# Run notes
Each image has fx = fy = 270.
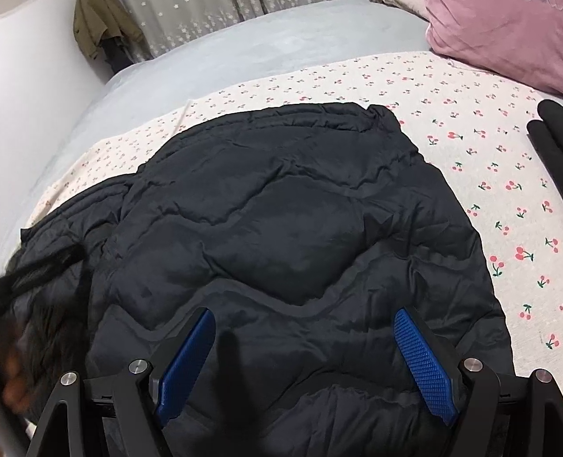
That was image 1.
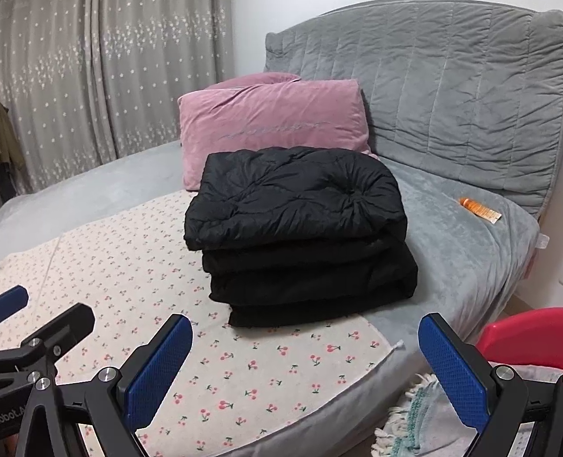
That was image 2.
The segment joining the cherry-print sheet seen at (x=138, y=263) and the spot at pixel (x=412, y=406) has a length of 58 cm.
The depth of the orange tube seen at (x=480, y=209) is 56 cm.
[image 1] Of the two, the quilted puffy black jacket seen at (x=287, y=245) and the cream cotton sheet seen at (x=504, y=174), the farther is the cream cotton sheet.
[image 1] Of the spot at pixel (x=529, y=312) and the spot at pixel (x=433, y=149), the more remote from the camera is the spot at pixel (x=433, y=149).
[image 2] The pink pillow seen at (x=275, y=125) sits 78 cm from the camera.
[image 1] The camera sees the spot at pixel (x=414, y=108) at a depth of 29 cm.
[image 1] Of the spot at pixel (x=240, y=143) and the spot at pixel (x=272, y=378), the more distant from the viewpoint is the spot at pixel (x=240, y=143).
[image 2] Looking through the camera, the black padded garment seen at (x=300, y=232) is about 34 cm away.
